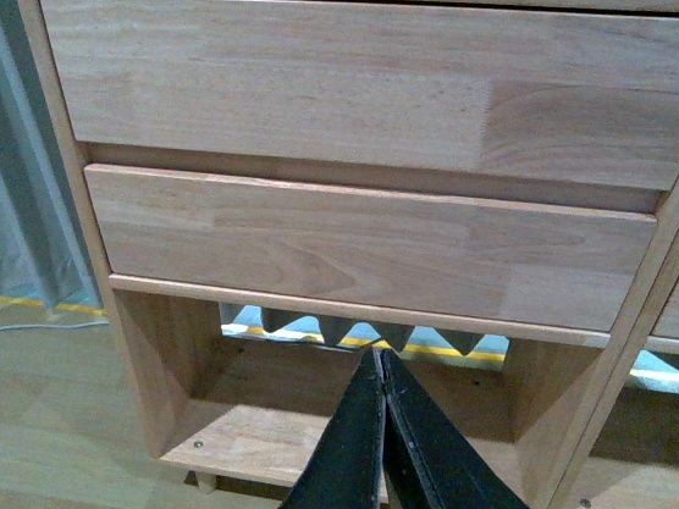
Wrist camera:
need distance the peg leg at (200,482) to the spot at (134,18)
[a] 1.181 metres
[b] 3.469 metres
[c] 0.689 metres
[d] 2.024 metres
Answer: [c]
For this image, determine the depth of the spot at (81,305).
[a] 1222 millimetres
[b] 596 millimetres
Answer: [a]
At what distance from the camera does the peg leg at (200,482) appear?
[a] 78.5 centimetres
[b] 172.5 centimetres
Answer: [a]
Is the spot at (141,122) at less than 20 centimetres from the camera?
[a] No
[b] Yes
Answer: [a]
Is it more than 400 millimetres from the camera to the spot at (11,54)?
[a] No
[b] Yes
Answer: [b]
